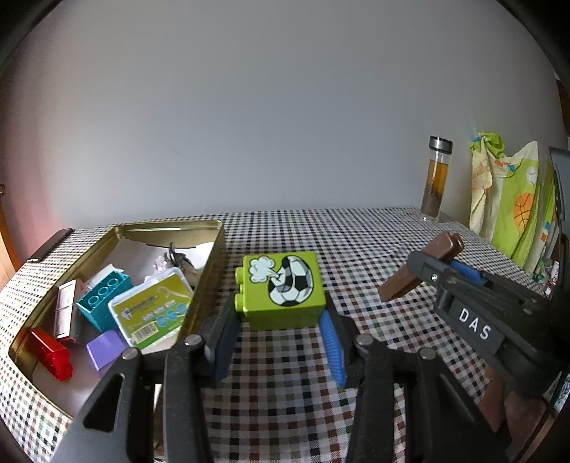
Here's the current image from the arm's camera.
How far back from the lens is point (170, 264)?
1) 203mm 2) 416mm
1
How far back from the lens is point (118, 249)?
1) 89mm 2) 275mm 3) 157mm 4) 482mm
2
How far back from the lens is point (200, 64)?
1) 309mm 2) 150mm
1
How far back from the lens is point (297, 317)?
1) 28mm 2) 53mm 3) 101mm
3
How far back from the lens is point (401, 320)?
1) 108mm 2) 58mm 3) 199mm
3
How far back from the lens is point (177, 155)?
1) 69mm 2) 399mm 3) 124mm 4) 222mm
2
